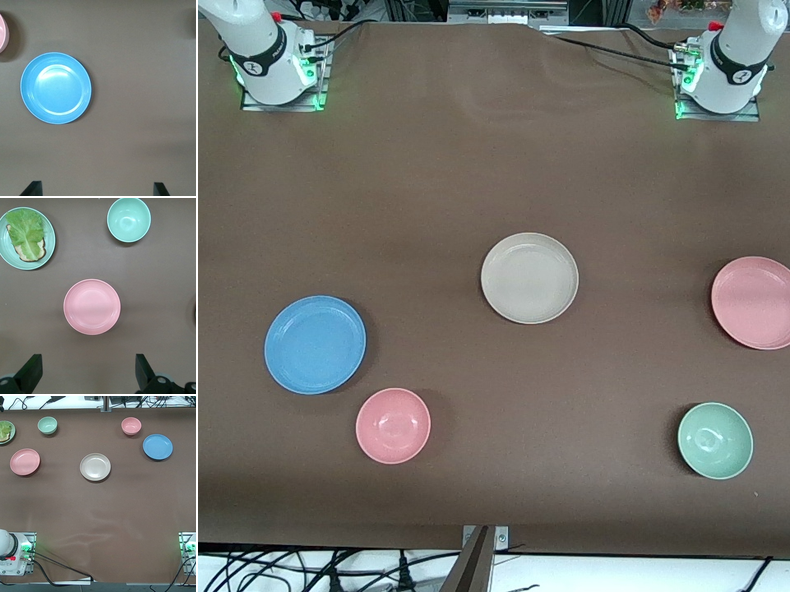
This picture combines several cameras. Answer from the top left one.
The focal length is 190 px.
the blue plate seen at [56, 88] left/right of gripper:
left
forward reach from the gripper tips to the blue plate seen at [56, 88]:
395 mm
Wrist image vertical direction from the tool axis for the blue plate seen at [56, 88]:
up
